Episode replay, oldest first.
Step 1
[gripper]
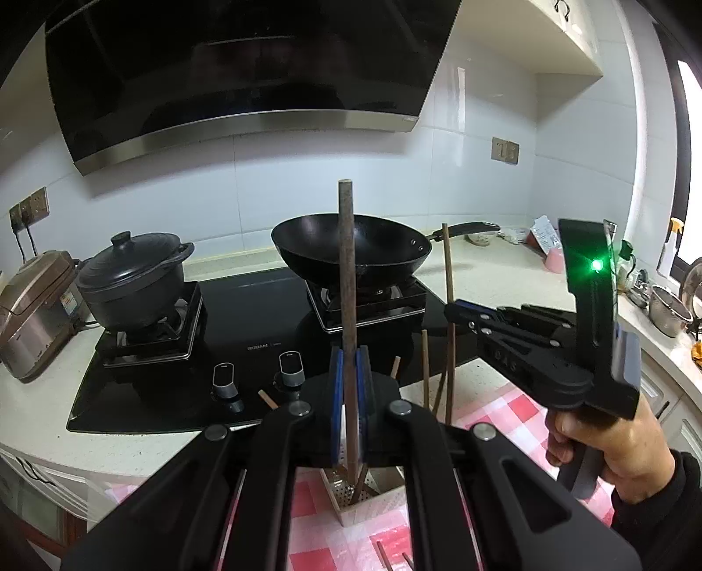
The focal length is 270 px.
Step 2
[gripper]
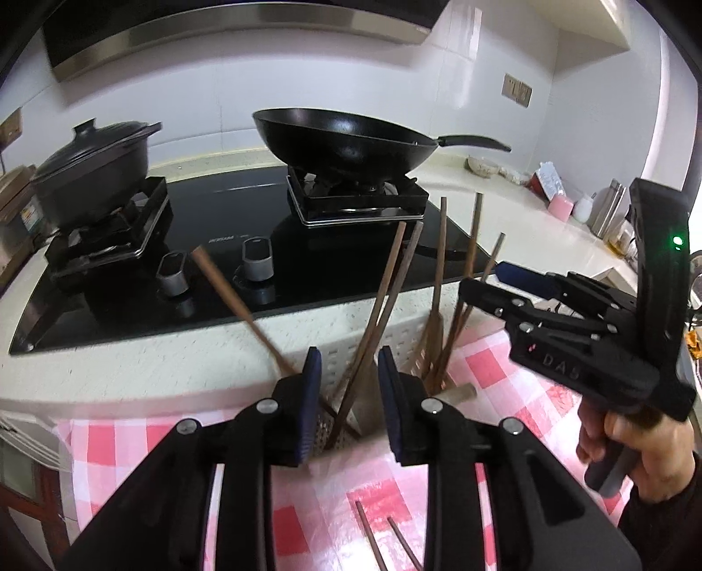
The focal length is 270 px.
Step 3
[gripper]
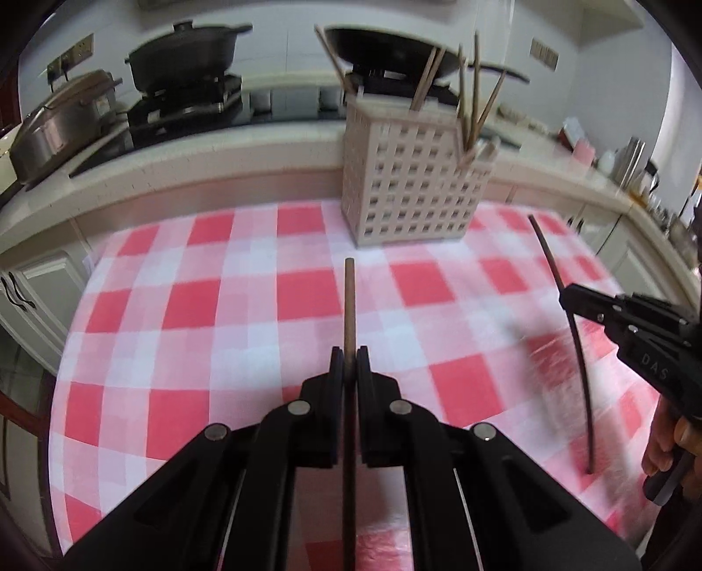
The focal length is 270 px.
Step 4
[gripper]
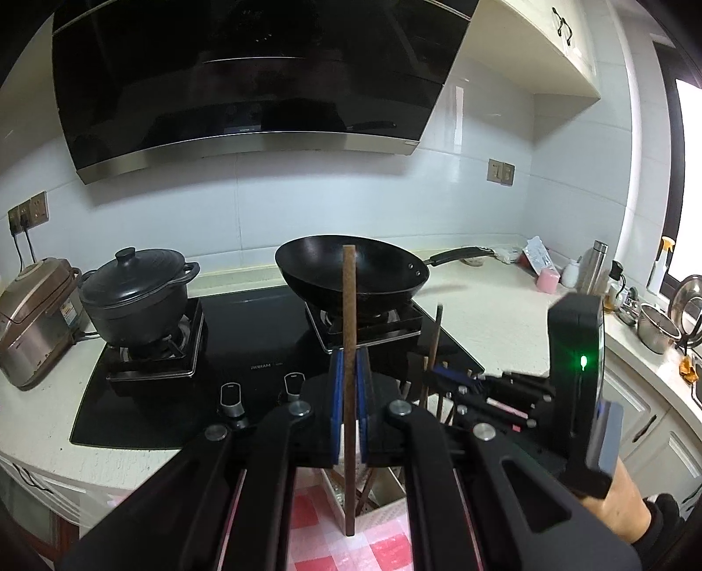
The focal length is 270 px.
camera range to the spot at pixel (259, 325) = 0.569 meters
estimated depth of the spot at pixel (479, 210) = 0.970 meters
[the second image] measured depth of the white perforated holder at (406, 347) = 0.250 meters
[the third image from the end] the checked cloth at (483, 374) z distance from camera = 0.354 meters
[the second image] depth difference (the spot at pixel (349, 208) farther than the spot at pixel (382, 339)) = 0.163 meters
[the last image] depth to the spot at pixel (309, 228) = 0.774 meters
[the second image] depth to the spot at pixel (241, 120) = 0.537 meters
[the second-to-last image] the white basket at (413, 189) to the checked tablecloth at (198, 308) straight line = 0.231 meters
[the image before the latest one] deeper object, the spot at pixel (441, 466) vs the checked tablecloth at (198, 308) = The checked tablecloth at (198, 308)
